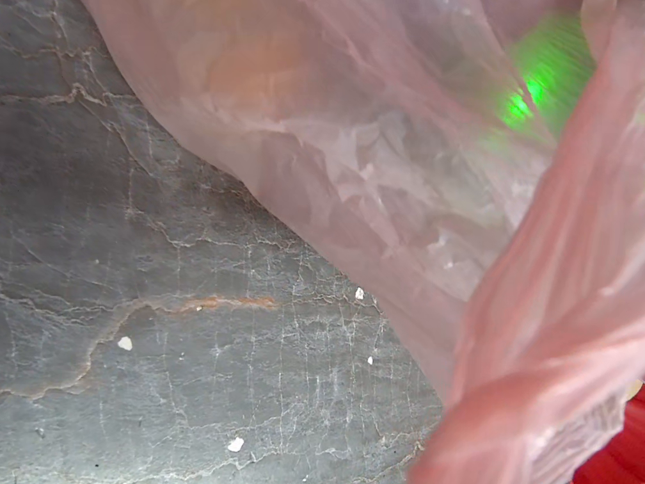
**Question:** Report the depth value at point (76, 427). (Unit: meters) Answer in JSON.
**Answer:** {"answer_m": 0.194}

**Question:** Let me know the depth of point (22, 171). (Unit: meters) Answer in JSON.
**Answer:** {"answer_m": 0.192}

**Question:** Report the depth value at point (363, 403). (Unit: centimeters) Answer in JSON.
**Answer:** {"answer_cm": 28.2}

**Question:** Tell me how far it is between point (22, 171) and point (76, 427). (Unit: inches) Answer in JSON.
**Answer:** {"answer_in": 4.3}

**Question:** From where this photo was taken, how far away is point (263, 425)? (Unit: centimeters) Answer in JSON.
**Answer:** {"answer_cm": 24.3}

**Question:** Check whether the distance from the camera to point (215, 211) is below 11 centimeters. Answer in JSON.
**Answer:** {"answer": false}

